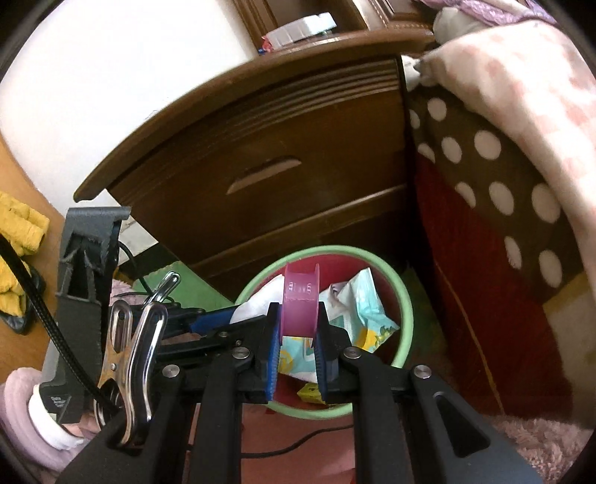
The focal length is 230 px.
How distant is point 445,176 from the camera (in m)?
0.211

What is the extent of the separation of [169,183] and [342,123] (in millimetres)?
214

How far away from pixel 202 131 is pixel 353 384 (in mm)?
244

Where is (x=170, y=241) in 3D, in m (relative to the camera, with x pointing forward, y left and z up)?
(0.312, 0.195, 0.014)

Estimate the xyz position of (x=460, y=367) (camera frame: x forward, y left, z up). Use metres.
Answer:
(0.295, -0.289, -0.210)

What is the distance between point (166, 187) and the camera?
239mm

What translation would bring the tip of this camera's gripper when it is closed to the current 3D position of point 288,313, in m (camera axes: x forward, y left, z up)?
(-0.027, 0.006, 0.008)

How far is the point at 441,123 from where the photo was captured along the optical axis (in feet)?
0.608

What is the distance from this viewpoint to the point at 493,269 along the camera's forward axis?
0.570ft

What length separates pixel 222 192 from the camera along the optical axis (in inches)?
10.55

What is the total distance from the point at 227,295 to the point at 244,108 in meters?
0.361

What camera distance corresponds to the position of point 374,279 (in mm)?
311

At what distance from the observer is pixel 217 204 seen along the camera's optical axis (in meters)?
0.282

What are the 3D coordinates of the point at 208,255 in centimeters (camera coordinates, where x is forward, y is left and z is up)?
(35.6, 14.8, -0.9)

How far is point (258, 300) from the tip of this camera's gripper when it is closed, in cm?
6.5

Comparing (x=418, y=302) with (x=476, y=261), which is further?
(x=418, y=302)

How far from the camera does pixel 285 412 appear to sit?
0.719 feet

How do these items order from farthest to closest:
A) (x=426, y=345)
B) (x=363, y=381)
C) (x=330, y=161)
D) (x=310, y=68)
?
1. (x=426, y=345)
2. (x=330, y=161)
3. (x=310, y=68)
4. (x=363, y=381)

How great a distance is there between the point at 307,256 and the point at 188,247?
18.8 cm

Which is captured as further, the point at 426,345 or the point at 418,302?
the point at 418,302

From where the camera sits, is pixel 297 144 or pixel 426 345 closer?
pixel 297 144

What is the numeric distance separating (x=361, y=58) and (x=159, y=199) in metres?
0.284

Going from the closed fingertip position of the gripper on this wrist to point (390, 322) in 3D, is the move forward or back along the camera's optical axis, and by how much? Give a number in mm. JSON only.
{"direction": "forward", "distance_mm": 134}

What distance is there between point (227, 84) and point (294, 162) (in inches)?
5.11

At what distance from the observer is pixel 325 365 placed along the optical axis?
0.074 m

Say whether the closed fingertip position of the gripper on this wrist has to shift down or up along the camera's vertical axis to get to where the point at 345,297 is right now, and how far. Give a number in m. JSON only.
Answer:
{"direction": "down", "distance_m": 0.032}

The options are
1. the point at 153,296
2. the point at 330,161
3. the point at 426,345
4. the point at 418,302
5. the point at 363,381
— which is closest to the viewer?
the point at 363,381
